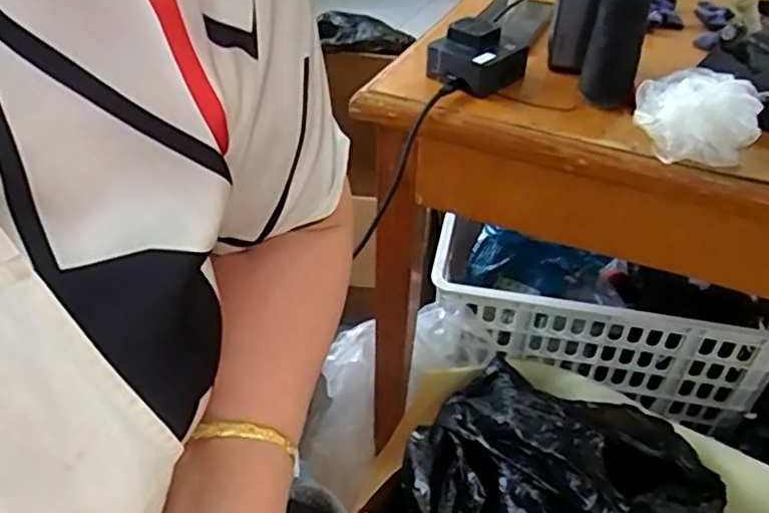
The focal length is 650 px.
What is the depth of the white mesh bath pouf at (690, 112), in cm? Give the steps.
Endpoints: (633, 110), (762, 110)
Physical span: about 10.7 cm
Span in the image = 762 - 633 = 129 px
Depth = focal length * physical span / span in the image = 650 * 10.7 / 129 = 53.9 cm
